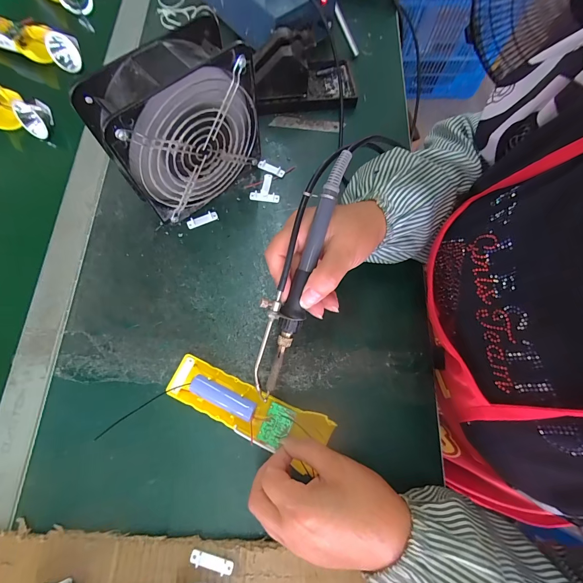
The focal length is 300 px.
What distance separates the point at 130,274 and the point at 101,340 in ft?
0.255

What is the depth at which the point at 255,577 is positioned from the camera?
10.23 inches

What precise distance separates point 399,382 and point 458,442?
10.2 cm

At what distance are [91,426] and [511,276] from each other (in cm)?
38.9

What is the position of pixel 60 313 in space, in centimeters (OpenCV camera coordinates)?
(-25.1, 2.3, 33.1)

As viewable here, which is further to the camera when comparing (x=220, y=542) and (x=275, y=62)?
(x=275, y=62)

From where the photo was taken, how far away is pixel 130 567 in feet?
0.847

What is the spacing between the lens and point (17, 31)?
1.430ft

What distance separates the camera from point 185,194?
0.335 m

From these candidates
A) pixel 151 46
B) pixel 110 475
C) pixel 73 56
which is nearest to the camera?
pixel 151 46

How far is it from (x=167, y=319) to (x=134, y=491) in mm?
163

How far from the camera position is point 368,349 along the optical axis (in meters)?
0.332

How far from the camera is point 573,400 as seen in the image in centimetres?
17.9

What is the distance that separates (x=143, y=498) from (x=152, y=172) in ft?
0.990

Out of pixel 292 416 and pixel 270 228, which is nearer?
pixel 292 416

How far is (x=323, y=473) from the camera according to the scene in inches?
9.04

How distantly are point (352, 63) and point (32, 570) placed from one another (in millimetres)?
677

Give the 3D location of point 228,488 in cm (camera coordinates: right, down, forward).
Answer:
(-6.0, 18.8, 29.1)

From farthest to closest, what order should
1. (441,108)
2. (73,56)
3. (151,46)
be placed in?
1. (441,108)
2. (73,56)
3. (151,46)

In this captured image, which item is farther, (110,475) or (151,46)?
(110,475)

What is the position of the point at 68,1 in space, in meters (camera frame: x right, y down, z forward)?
(-0.353, -0.458, 0.482)

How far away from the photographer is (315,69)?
1.454ft

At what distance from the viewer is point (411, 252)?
309mm
